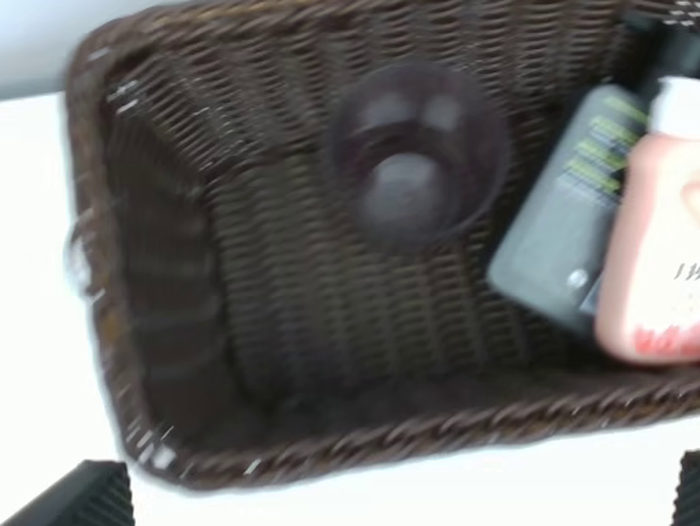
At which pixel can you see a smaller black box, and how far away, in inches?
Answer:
No smaller black box in view, so I can't say.
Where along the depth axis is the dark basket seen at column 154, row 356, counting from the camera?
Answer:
12.9 inches
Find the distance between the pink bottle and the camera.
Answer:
12.4 inches
